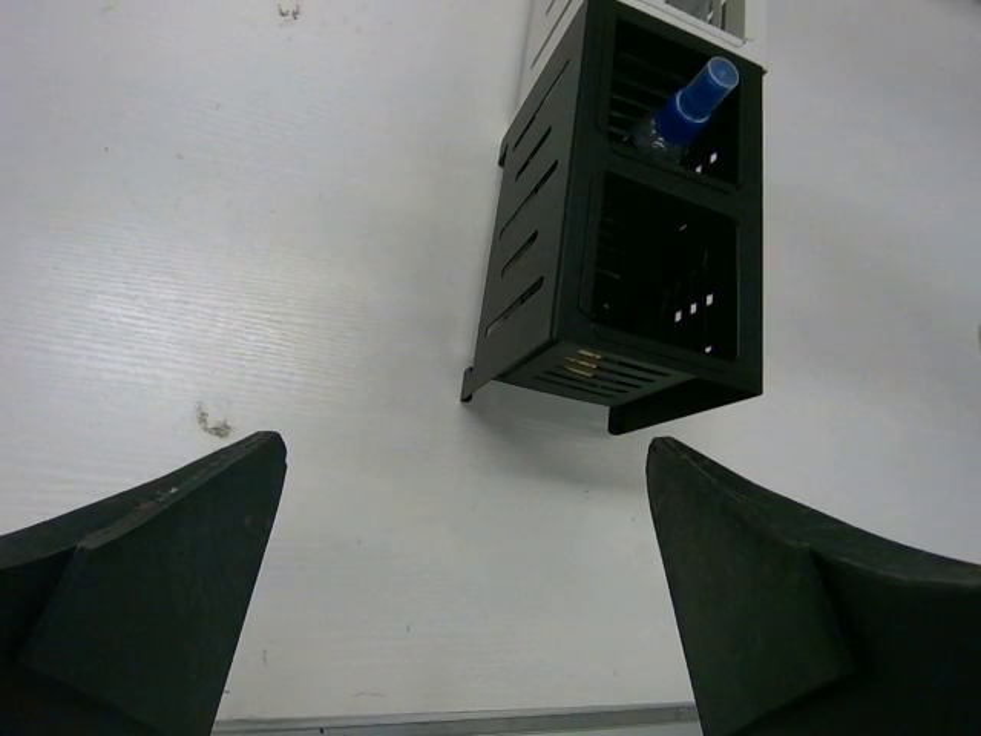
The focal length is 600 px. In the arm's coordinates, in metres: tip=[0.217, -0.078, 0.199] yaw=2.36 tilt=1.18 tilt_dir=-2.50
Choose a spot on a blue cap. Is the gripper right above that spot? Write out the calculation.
Blue cap: at (679, 121)
Spot straight below the gripper: (357, 499)
Error right in the image ≈ 0.127 m
Error up in the image ≈ 0.177 m
Image right, in the arm's axes = (cos(yaw), sin(yaw)) = (cos(2.36), sin(2.36)) = (-0.710, 0.704)
Image up, in the arm's axes = (-sin(yaw), cos(yaw)) = (-0.704, -0.710)
Move = error right × image right + error up × image up = 0.127 × (-0.710, 0.704) + 0.177 × (-0.704, -0.710) = (-0.215, -0.036) m
Goal = tip + move = (0.217, -0.078) + (-0.215, -0.036) = (0.002, -0.114) m
Distance to move = √((-0.215)² + (-0.036)²) = 0.218 m
Lined up (within 0.02 m)? 0.218 ≥ 0.02, so no
